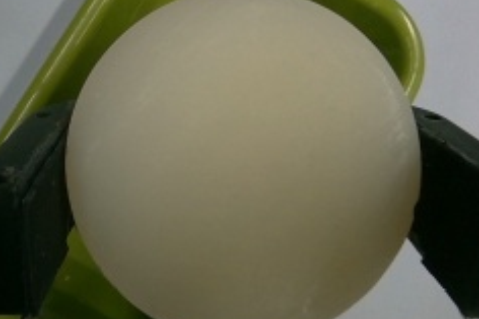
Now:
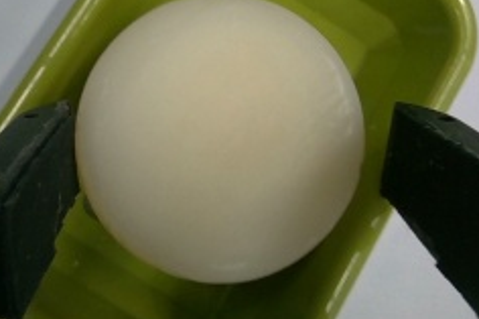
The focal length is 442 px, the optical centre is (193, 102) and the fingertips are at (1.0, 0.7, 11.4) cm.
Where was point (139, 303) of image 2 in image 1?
[127, 317]
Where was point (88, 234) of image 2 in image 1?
[78, 250]
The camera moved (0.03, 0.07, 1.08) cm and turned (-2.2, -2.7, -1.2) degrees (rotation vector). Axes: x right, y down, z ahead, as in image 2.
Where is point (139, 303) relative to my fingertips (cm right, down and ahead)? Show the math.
In image 1: (127, 317)
Lens distortion: small
Without the rotation = (127, 317) rotated by (2.2, 2.7, 1.2) degrees = (145, 294)
Shift in y = 294 - 303 = -9 px, too small to triangulate
Depth ~ 12.4 cm
Right of the camera = (x - centre x) * depth / focal length = (139 - 193) * 12.4 / 442 = -1.5 cm
Down from the camera = (y - centre y) * depth / focal length = (303 - 102) * 12.4 / 442 = 5.6 cm
From the fingertips = (right, down, depth) - fingertips = (-1.5, 5.6, 12.4) - (1.0, 0.7, 11.4) = (-2.5, 4.9, 1.0) cm
If I closed now, would that point be between the fingertips? no
